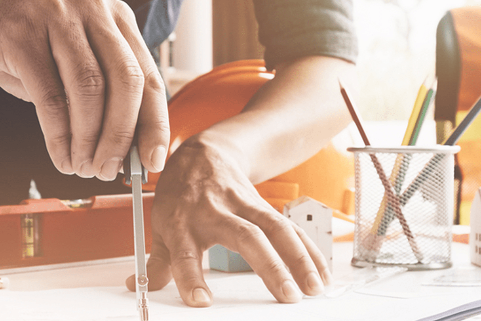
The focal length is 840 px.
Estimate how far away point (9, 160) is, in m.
1.012
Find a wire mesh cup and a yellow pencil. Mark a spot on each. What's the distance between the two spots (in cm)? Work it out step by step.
Wire mesh cup: at (403, 206), depth ~ 70.8 cm
Yellow pencil: at (400, 156), depth ~ 71.0 cm
Gap across the image ~ 4.2 cm
Depth gap = 71.0 - 70.8 = 0.2 cm
Distance = sqrt(gap across the image**2 + depth gap**2) = sqrt(4.2**2 + 0.2**2) = 4.2 cm
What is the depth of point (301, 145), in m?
0.868
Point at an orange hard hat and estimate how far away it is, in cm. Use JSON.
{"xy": [231, 102], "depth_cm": 91.2}
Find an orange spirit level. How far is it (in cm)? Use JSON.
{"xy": [36, 234], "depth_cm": 71.8}
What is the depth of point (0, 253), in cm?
70.3
